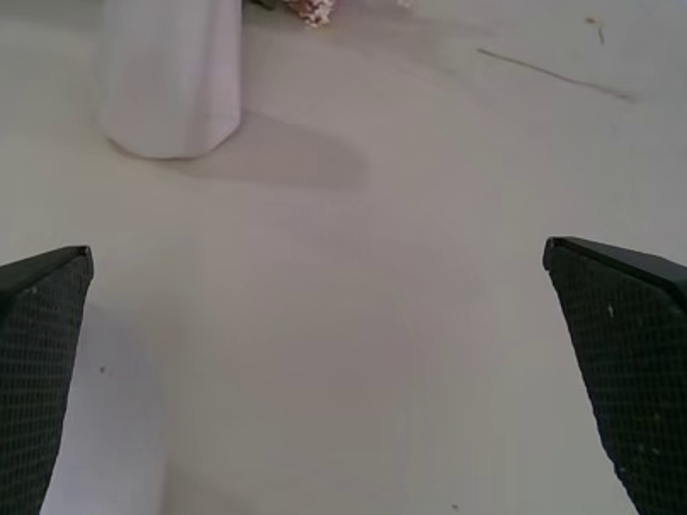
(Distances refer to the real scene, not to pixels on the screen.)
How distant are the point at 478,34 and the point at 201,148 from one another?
284mm

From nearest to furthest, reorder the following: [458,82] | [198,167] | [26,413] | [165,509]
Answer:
[26,413] < [165,509] < [198,167] < [458,82]

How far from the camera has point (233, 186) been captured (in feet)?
1.11

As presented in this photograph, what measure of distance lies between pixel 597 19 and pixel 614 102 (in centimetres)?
14.9

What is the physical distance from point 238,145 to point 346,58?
133 mm

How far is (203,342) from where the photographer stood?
0.891 ft

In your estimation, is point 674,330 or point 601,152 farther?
point 601,152

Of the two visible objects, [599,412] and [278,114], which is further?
[278,114]

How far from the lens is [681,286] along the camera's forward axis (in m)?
0.08

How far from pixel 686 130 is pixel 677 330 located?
48.2cm

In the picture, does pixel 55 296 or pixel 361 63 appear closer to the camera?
pixel 55 296

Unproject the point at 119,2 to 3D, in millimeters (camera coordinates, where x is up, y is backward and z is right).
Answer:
(116, -287, -101)

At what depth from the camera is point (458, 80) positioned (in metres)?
0.47

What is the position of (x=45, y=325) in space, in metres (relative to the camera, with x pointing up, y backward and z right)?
(-0.009, -0.081, -0.037)

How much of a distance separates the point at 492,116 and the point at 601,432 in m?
0.38

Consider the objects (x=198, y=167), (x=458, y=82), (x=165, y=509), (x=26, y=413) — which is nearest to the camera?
(x=26, y=413)

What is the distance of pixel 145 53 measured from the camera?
298 millimetres

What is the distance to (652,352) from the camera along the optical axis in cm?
8.1

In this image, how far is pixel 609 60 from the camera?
549mm

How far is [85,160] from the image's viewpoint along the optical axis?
323 millimetres

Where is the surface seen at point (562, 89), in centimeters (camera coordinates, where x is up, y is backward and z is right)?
(12.3, -49.6, 15.8)

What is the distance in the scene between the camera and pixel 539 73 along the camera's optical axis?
1.650 feet
